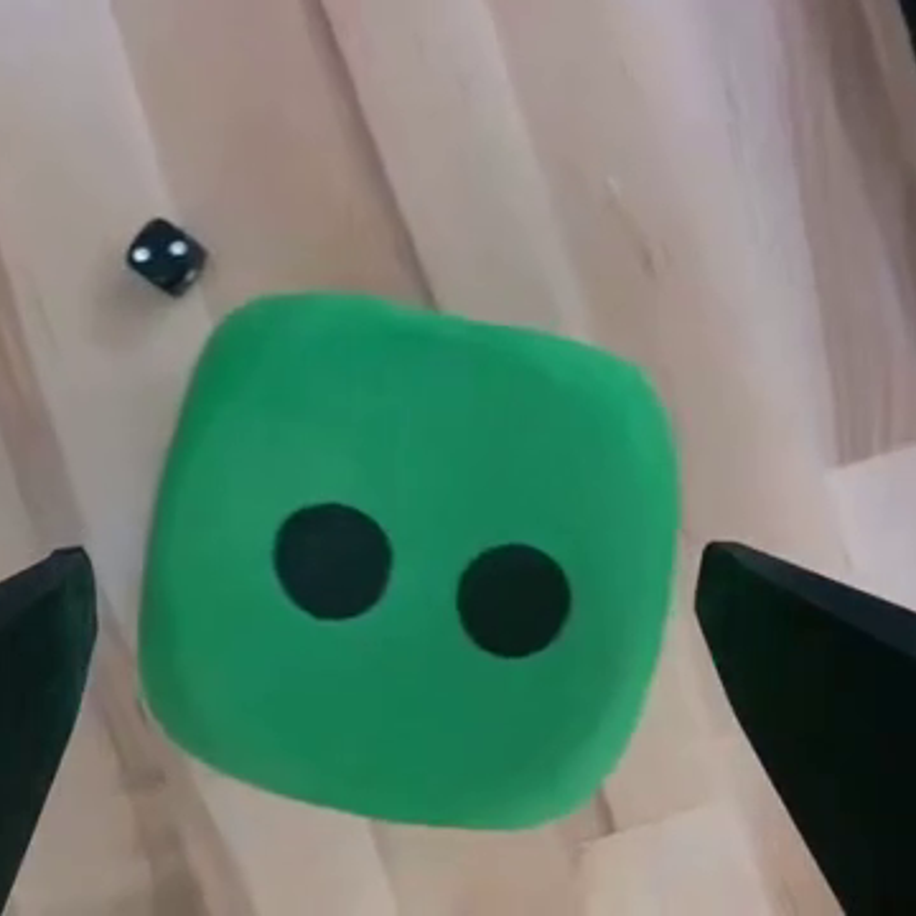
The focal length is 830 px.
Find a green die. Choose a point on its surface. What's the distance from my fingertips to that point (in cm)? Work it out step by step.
Where the fingertips would meet: at (423, 598), depth ≈ 10.9 cm
Green die: at (410, 550), depth ≈ 12.2 cm
Forward = object depth − fingertip depth = 12.2 − 10.9 = 1.3 cm
Right of the fingertips ≈ -0.1 cm
Down from the fingertips ≈ -0.5 cm
Distance = √(forward² + right² + down²) = √(1.3² + (-0.1)² + (-0.5)²) = 1.4 cm
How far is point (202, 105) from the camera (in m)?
0.20
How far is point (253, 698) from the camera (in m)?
0.12
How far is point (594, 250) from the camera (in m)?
0.20
